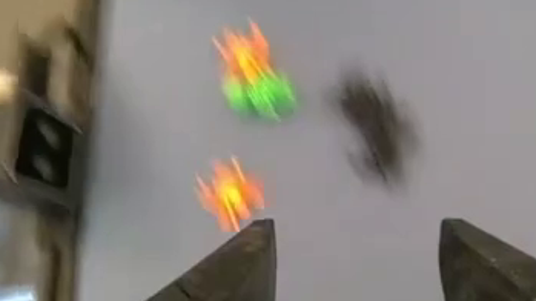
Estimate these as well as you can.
With x set to the black spider at (x=366, y=103)'s center column, would img[:, x:] contain the orange spider at (x=232, y=195)'s center?

No

Which way should I push the black spider at (x=366, y=103) to get it closer to the orange spider at (x=232, y=195): right or left, from the camera's view?

Left

Rotating the picture 90 degrees counterclockwise, which would sit farther left, the orange spider at (x=232, y=195) or the black spider at (x=366, y=103)?

The black spider

